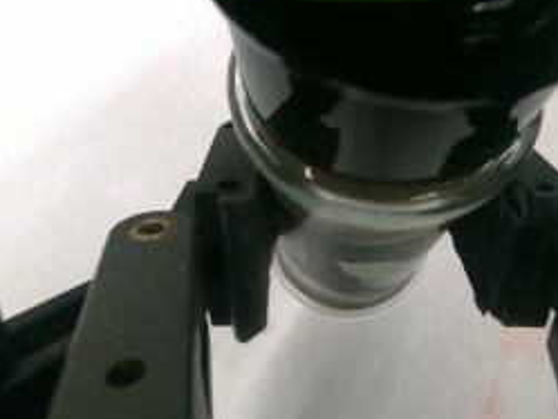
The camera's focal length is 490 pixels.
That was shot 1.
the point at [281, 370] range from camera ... 17.3 cm
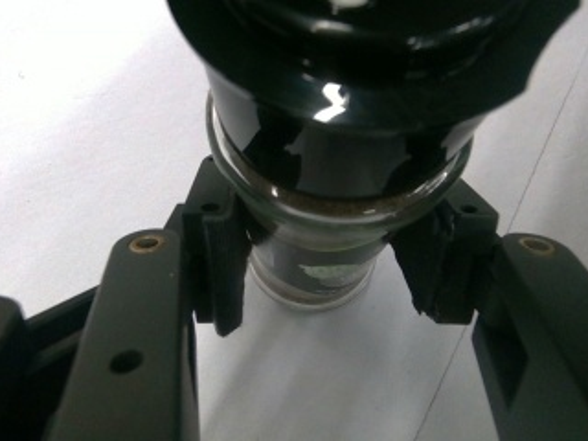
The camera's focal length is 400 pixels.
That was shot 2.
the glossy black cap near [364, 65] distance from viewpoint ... 3.1 cm
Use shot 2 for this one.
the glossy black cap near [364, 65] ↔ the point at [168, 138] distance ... 13.3 cm
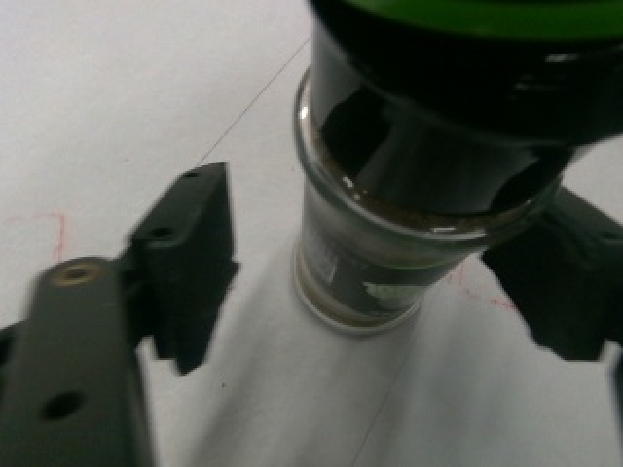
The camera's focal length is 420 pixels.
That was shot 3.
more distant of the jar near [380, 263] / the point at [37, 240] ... the point at [37, 240]
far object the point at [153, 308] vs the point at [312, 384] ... the point at [312, 384]
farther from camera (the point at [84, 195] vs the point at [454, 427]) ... the point at [84, 195]
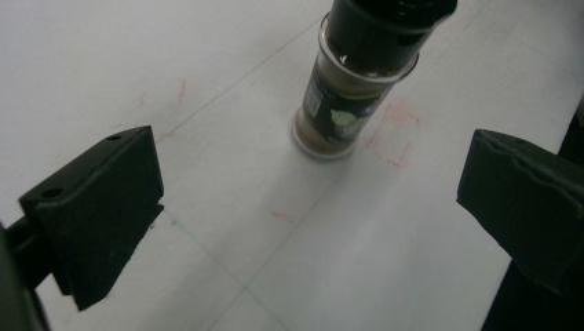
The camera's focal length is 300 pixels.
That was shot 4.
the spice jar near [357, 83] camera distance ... 12.5 cm
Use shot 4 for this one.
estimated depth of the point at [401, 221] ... 17.6 cm
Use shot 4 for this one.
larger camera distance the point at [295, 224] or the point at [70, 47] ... the point at [70, 47]
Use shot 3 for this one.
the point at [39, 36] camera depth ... 17.0 cm
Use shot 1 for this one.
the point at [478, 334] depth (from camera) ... 17.7 cm
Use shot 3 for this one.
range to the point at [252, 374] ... 12.3 cm
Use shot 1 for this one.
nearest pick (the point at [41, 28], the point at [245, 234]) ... the point at [245, 234]
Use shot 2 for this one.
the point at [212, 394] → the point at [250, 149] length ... 9.5 cm
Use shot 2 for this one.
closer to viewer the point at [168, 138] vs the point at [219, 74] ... the point at [219, 74]
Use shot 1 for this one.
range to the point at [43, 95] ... 22.3 cm
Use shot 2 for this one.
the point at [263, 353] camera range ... 12.3 cm
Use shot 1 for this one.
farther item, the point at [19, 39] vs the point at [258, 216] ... the point at [19, 39]
